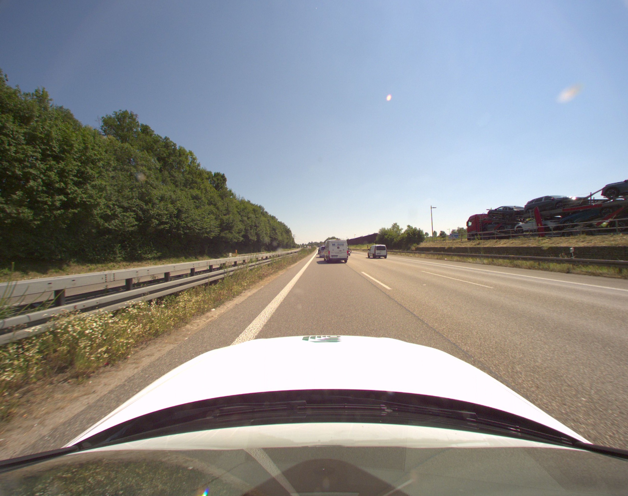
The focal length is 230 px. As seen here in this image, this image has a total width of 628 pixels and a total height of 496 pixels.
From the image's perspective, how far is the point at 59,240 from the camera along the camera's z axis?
928 inches

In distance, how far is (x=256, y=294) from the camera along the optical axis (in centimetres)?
795

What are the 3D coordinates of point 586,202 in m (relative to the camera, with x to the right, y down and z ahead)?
(21.74, -3.51, 19.08)

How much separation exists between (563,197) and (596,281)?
15.1 m

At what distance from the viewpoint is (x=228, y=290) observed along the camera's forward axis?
27.4 feet

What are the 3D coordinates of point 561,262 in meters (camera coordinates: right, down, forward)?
(13.77, 0.89, 13.31)

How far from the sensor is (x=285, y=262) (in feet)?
64.9

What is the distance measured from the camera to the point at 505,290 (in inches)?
319

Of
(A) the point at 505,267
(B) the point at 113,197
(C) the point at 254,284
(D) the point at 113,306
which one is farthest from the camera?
(B) the point at 113,197

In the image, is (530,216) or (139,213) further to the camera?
(139,213)

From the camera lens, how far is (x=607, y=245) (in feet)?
44.6

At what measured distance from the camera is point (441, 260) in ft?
79.6

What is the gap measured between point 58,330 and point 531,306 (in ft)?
30.9

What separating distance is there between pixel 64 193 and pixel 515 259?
1533 inches

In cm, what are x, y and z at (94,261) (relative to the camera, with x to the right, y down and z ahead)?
(-2575, 174, 2703)

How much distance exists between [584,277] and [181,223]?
44.5 metres

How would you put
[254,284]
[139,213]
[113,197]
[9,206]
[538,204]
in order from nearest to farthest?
[254,284] < [9,206] < [538,204] < [113,197] < [139,213]

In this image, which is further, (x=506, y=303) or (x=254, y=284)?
(x=254, y=284)

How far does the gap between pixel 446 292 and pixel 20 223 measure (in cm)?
3139

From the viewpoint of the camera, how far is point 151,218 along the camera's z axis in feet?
110

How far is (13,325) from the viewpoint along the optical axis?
298 cm

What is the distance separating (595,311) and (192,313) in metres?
9.21

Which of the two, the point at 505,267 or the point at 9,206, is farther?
the point at 9,206
